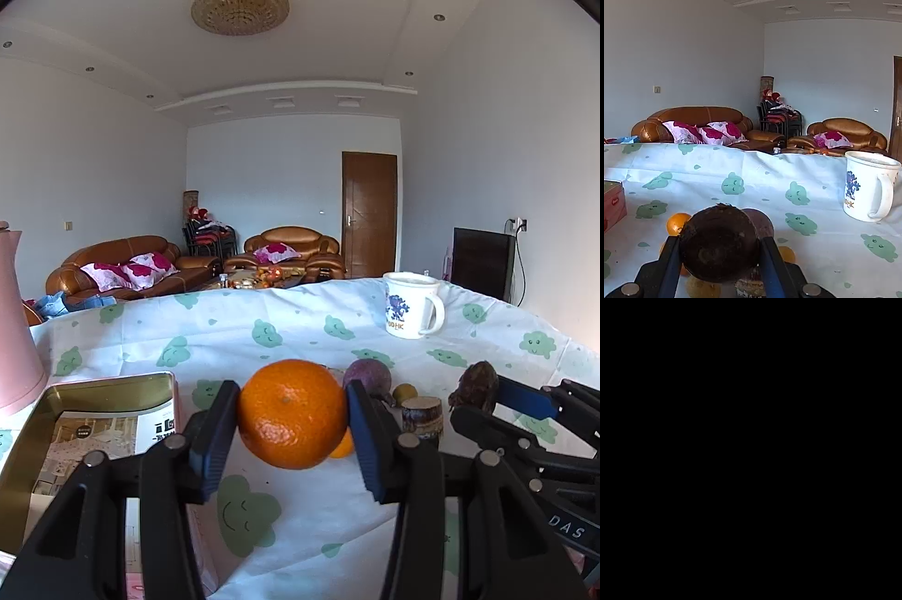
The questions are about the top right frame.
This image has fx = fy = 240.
Is the breadth of the dark brown fruit at (719, 244) smaller than 8 cm?
Options: Yes | No
Yes
Estimate depth: the dark brown fruit at (719, 244).
Options: 10.9 cm | 18.8 cm | 6.4 cm
10.9 cm
